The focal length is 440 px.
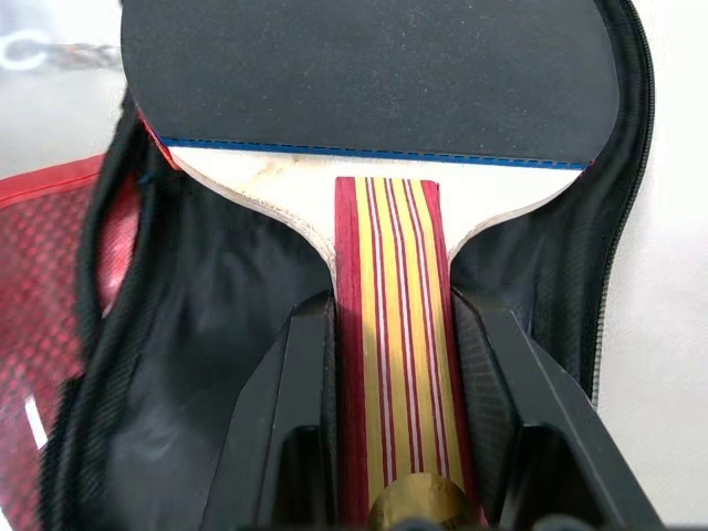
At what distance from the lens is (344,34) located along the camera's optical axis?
4.78 inches

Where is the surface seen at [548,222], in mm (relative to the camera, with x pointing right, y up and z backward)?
(60, 13, -132)

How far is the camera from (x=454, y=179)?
0.11 m

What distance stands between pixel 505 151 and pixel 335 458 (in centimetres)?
9.0

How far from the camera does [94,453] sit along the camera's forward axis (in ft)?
0.35

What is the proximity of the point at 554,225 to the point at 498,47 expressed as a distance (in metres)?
0.06

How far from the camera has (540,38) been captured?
0.426ft

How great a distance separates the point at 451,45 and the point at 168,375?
0.398 feet

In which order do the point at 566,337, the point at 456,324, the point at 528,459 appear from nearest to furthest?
the point at 528,459
the point at 456,324
the point at 566,337

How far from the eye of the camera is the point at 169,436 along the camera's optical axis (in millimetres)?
109

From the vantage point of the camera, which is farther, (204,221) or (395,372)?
(204,221)

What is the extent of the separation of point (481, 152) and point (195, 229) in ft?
0.28

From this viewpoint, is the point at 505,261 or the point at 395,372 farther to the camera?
the point at 505,261

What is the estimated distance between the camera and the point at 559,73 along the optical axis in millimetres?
127

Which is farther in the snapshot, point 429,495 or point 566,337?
point 566,337

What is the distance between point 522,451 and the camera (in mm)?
60

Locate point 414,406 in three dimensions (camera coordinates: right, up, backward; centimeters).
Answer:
(1.1, -2.5, -7.8)

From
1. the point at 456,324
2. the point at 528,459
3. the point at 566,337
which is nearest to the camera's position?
the point at 528,459

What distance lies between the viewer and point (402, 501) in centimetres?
6.9

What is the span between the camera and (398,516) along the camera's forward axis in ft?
0.21

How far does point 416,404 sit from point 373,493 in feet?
0.05

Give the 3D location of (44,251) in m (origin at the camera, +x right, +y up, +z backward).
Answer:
(-0.095, 0.005, -0.135)

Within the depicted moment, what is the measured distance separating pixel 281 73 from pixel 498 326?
3.41 inches
